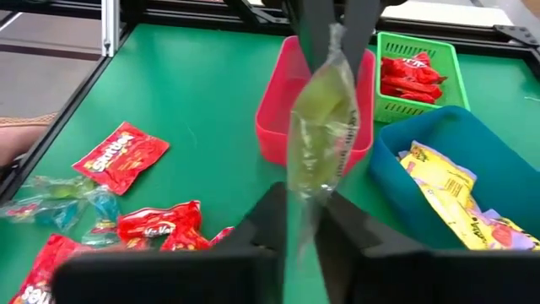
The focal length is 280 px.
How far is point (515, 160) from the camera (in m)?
0.28
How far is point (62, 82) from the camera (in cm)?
146.2
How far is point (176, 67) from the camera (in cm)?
44.9
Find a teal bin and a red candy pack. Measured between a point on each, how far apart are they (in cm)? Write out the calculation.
Teal bin: at (447, 127), depth ≈ 33.8 cm
Red candy pack: at (128, 152), depth ≈ 33.3 cm
Difference in the image plane ≈ 39.4 cm
Depth difference = 33.8 − 33.3 = 0.5 cm
Straight-line distance = √(difference in the image plane² + depth difference²) = √(39.4² + 0.5²) = 39.4 cm
